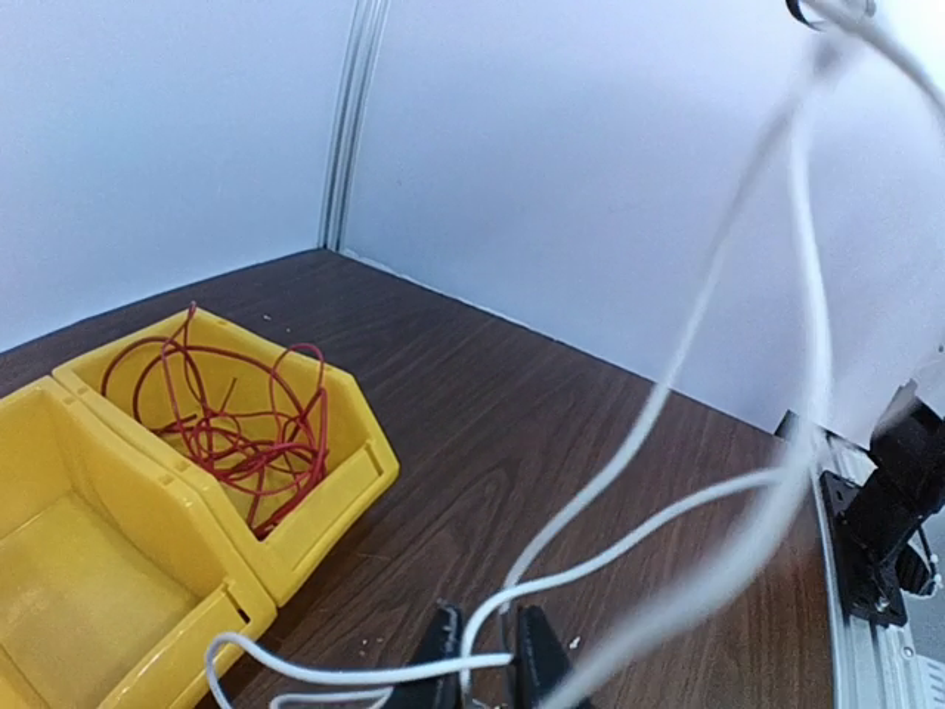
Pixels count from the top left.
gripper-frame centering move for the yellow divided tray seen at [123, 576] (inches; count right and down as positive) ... -7.6, 3.7
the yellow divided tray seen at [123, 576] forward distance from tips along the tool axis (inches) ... 2.8
